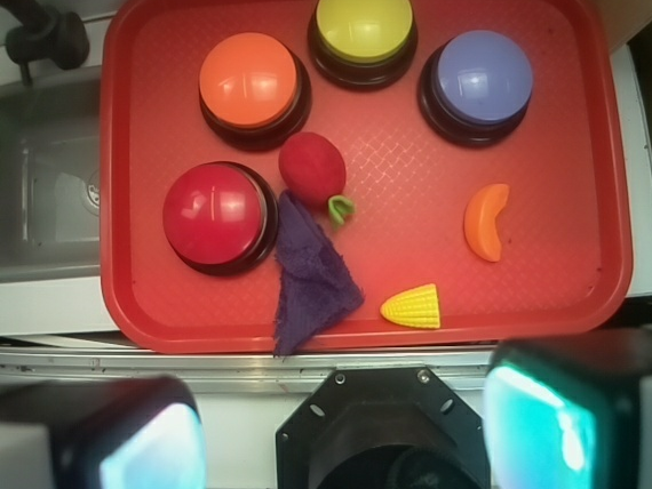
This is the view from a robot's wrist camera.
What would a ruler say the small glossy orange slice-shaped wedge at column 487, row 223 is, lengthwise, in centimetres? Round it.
Roughly 5 cm at its longest.
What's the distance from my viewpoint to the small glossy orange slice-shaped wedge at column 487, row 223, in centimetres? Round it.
It's 28 cm away.
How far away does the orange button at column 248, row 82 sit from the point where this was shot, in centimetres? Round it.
Estimated at 26 cm.
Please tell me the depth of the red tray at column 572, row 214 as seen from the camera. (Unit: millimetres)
Depth: 300 mm.
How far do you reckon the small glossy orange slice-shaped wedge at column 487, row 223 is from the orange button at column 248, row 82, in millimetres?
~202 mm
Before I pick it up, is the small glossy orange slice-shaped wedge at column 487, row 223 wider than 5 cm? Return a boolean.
false
